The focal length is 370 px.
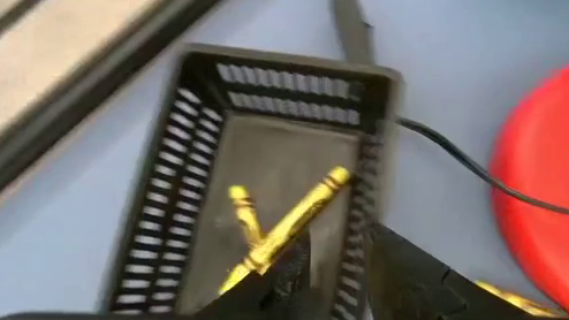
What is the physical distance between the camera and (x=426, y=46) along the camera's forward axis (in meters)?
0.224

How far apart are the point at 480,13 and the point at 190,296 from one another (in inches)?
9.47

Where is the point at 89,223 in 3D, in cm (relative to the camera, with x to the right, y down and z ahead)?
(-12.1, 4.0, 23.7)

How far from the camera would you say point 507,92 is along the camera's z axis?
208mm

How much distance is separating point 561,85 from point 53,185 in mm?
301

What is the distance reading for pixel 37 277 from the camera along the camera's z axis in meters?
0.235

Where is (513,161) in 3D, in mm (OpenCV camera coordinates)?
(113, 1, 177)

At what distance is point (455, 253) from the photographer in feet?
0.630

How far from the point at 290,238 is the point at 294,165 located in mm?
43

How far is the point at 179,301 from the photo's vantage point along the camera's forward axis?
0.680 feet

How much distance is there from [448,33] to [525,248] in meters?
0.131

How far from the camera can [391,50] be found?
0.228 m

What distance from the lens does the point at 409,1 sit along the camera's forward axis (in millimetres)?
234

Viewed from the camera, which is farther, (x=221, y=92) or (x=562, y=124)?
(x=221, y=92)

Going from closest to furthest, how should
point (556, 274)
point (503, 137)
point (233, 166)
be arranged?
point (556, 274) → point (503, 137) → point (233, 166)

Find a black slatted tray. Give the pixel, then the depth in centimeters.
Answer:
(200, 109), 21.0 centimeters

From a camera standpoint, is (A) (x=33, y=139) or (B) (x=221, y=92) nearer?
(B) (x=221, y=92)

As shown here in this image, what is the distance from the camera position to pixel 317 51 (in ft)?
0.776
